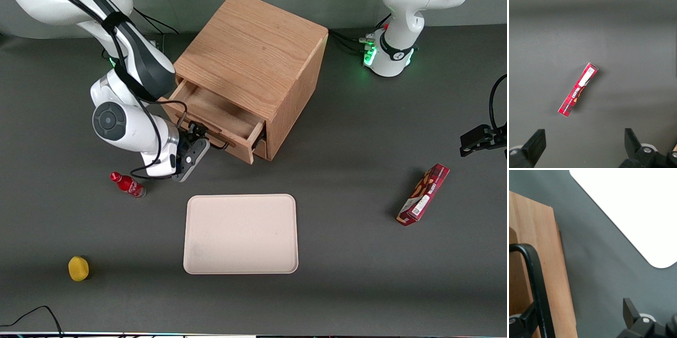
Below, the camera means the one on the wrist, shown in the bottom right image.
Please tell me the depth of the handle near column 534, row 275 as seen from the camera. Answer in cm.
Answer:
About 10.9 cm from the camera.
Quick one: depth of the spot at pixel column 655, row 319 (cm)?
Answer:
Somewhere near 35.8 cm.
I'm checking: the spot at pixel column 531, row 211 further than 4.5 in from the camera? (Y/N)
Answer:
Y.
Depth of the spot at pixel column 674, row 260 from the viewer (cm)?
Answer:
About 32.9 cm.
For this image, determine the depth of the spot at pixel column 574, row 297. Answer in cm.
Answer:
Looks like 42.5 cm.
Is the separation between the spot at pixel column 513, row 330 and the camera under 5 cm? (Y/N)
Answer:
N.
